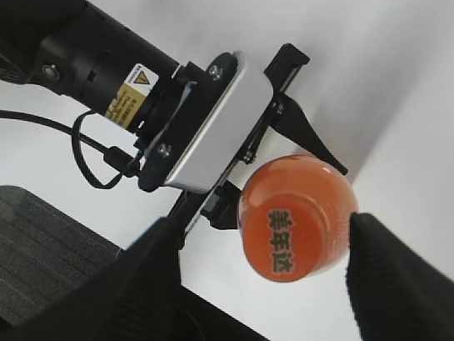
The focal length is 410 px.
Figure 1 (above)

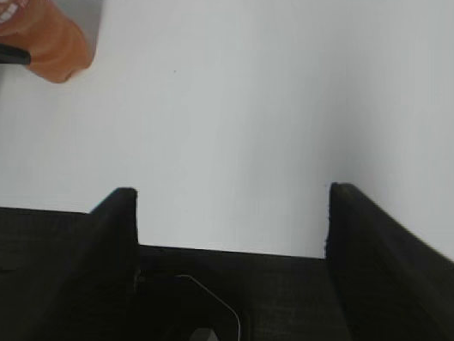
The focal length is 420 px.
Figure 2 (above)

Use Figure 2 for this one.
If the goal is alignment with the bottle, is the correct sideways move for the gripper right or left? left
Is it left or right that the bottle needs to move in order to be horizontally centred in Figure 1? left
